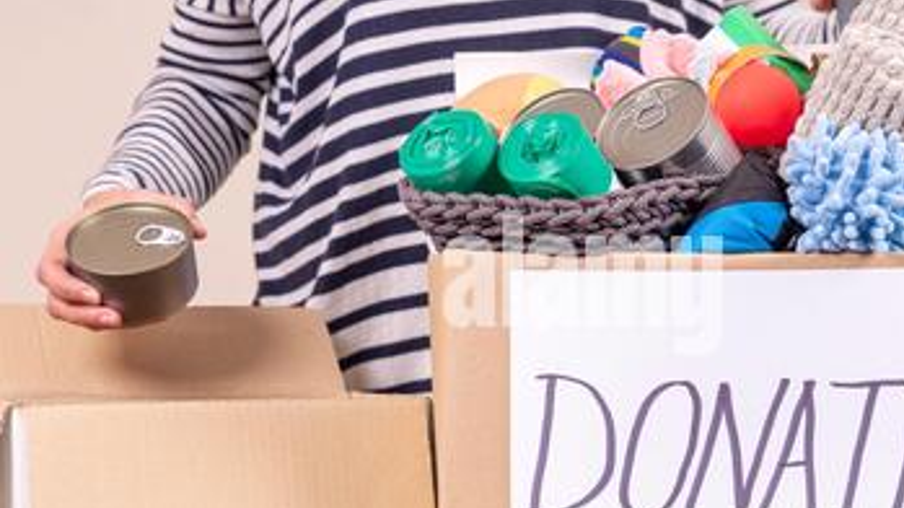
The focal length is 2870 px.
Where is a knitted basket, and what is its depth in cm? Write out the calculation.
Location: (563, 216)
Endpoints: (418, 221), (698, 211)
Span in pixels = √((698 − 418)² + (221 − 211)²) = 280 px
Real span ≈ 17.1 cm
Distance = focal length × real span / span in pixels = 2870 × 17.1 / 280 = 175.3 cm
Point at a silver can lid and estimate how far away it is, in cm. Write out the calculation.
Location: (128, 239)
Endpoints: (66, 247), (190, 231)
Span in pixels = √((190 − 66)² + (247 − 231)²) = 125 px
Real span ≈ 8.4 cm
Distance = focal length × real span / span in pixels = 2870 × 8.4 / 125 = 192.9 cm
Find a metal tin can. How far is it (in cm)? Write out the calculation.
Location: (666, 133)
Endpoints: (599, 128), (734, 143)
Span in pixels = √((734 − 599)² + (143 − 128)²) = 136 px
Real span ≈ 8.4 cm
Distance = focal length × real span / span in pixels = 2870 × 8.4 / 136 = 177.3 cm
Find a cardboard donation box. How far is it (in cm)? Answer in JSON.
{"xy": [762, 465], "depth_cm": 173.6}
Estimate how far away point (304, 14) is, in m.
2.351
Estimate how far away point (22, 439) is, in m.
1.811
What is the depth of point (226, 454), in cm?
182.1
